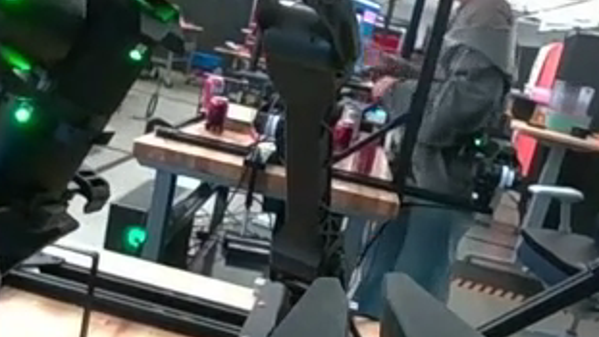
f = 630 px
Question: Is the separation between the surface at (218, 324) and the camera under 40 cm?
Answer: No.

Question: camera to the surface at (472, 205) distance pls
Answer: 193.6 cm.

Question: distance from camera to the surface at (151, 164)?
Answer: 182.1 cm.

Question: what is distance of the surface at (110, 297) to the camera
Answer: 77.9 cm.

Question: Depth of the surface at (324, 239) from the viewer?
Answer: 69.4 cm.

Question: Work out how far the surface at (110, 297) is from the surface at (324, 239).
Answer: 29.3 cm.

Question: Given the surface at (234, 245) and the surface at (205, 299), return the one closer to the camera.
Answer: The surface at (205, 299).

